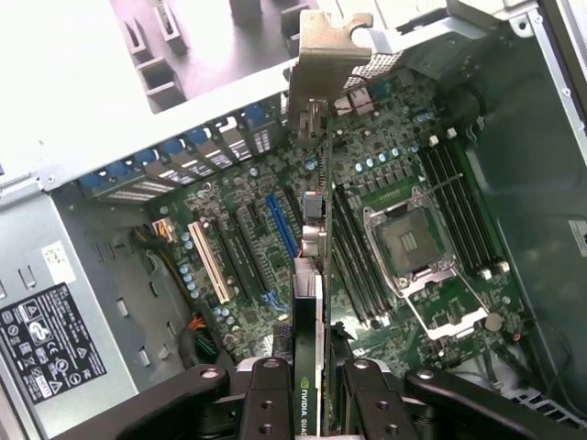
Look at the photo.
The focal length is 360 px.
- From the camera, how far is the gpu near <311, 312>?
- 13.1 cm
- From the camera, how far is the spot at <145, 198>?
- 34.3 cm
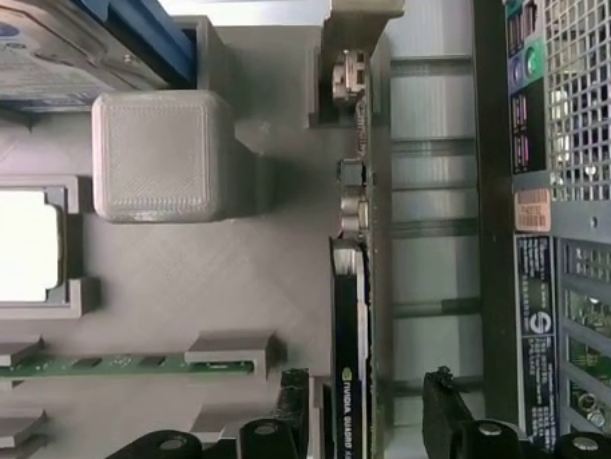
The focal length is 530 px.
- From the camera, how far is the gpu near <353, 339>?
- 18.0 cm
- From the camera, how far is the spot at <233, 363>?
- 23.7 cm
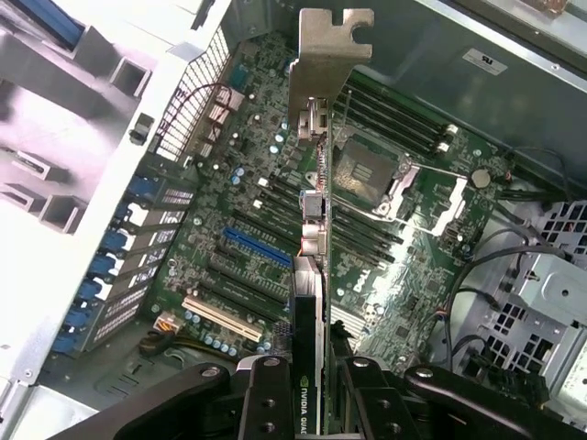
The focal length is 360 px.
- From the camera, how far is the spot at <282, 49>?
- 36.9 cm
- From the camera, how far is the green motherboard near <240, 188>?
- 37.0 cm
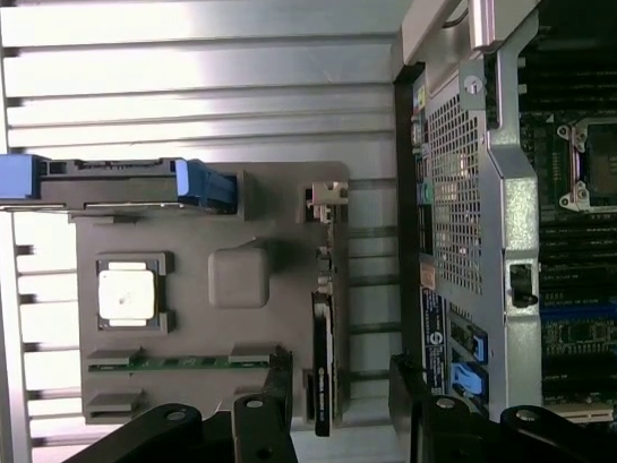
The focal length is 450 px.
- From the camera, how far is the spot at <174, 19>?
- 36.5 cm
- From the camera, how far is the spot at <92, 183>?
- 21.1 cm
